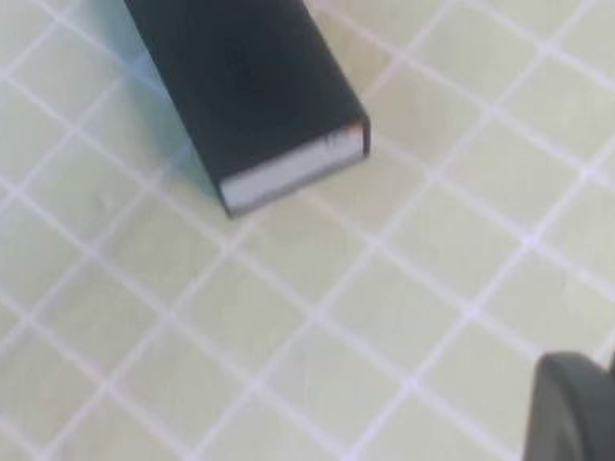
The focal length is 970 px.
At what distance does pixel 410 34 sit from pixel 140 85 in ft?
0.427

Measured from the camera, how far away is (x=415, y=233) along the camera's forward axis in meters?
0.435

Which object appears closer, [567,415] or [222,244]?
[567,415]

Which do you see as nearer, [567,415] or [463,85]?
[567,415]

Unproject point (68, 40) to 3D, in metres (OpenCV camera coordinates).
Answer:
(-0.119, -0.094, 0.480)

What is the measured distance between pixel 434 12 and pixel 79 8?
175 mm

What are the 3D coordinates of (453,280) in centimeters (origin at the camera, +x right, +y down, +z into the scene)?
(6.3, 2.2, 42.6)

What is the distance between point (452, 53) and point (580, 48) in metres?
0.058

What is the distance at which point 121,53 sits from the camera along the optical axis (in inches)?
18.58

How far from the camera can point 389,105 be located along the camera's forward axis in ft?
1.488

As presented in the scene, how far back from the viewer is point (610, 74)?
18.06 inches

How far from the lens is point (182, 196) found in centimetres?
43.4

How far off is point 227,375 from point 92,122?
137 mm

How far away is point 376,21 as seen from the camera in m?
0.472

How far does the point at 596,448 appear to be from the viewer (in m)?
0.094

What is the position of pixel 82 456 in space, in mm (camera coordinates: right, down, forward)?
(-92, 93, 394)

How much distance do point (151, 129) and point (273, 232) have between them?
81mm

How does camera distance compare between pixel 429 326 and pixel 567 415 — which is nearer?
pixel 567 415

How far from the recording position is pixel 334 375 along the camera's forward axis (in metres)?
0.412

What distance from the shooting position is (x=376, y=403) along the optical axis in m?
0.405

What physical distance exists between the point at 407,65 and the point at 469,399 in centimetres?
15.8
